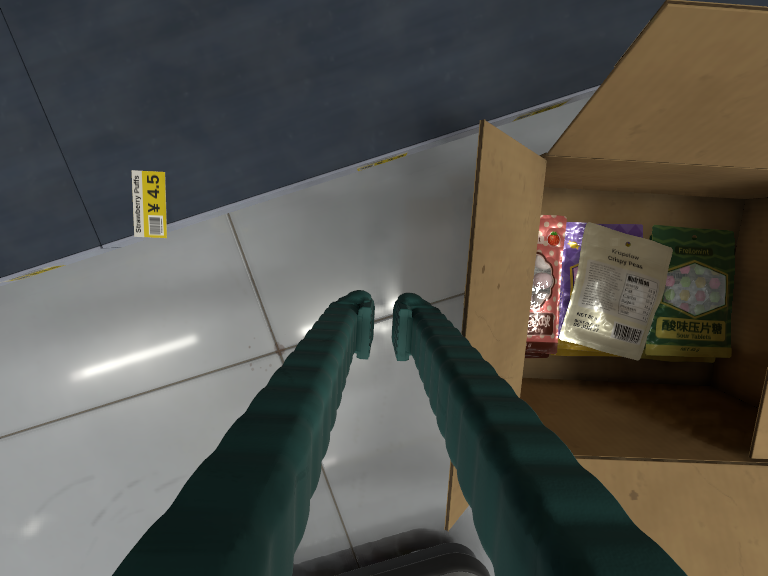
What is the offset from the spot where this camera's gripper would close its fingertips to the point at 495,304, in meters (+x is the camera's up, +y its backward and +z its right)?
(0.015, 0.005, 0.086)

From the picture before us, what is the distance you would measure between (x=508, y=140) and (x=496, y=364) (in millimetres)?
173

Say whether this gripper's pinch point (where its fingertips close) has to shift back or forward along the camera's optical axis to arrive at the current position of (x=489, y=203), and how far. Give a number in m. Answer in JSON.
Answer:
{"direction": "back", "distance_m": 0.040}

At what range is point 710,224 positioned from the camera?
1.901ft

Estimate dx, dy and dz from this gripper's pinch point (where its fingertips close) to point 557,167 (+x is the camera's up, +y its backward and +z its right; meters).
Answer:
(0.154, -0.102, 0.182)

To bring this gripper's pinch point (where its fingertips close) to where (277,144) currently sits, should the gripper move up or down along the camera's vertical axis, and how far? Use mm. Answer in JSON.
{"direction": "up", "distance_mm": 184}

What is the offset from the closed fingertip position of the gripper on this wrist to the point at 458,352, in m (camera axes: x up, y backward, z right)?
(-0.002, 0.121, 0.035)

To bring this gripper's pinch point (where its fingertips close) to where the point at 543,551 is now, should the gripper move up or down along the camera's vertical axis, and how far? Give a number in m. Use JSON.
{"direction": "down", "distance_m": 0.022}

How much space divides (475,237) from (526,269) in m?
0.120

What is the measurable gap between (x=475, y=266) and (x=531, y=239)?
0.392 feet

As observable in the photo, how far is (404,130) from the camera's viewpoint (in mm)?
422

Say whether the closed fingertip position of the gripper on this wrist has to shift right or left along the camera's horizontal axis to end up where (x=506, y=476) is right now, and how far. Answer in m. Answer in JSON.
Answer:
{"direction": "right", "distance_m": 0.030}

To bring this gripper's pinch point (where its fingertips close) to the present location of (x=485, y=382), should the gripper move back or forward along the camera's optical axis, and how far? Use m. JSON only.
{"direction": "back", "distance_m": 0.157}

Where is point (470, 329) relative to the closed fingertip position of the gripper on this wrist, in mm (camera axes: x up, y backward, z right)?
(-1, 37, 60)

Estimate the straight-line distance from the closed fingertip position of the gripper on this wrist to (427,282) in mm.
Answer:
298

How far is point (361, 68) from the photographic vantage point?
411mm

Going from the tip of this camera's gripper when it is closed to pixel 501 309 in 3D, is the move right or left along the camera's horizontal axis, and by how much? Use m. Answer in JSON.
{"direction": "right", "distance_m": 0.095}

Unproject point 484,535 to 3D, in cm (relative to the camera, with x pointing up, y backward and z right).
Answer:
(-6.6, -10.3, 2.7)

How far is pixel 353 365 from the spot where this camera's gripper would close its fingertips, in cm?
32.4

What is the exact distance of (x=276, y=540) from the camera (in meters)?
0.077
